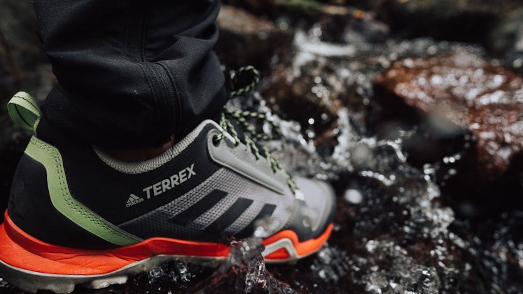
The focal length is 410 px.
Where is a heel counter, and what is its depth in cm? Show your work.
Pixel: (52, 202)
Edge pixels: (18, 164), (92, 248)
Apparent size = sqrt((92 - 18)^2 + (248 - 164)^2) = 112 px
Physical size ≈ 8.8 cm
Depth = focal length * physical size / apparent size = 410 * 8.8 / 112 = 32.2 cm
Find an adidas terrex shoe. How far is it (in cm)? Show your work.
Pixel: (148, 207)
Edge pixels: (5, 215), (333, 195)
Apparent size = sqrt((333 - 5)^2 + (215 - 195)^2) = 329 px
Physical size ≈ 27.3 cm
Depth = focal length * physical size / apparent size = 410 * 27.3 / 329 = 34.0 cm
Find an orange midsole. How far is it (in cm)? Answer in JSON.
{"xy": [118, 256], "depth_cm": 34.7}
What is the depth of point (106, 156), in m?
0.325
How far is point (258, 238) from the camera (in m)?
0.389
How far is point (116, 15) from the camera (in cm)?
29.0
